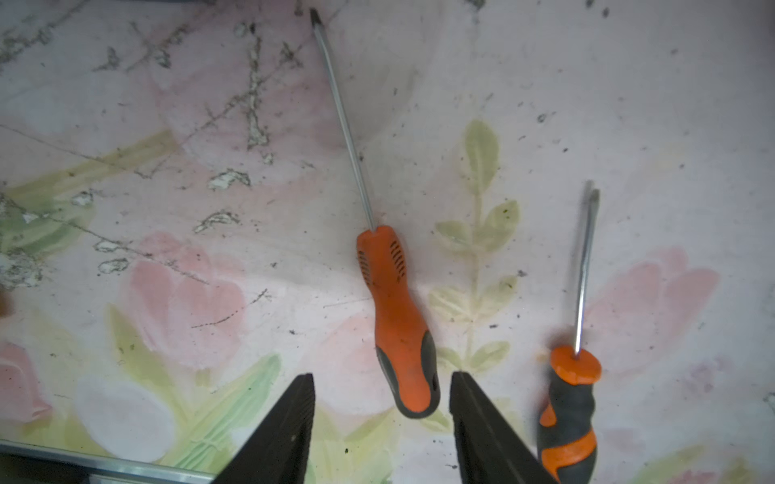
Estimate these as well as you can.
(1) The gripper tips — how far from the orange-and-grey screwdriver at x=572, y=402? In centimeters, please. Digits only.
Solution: 9.7
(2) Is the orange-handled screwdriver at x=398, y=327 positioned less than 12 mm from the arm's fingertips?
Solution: No.
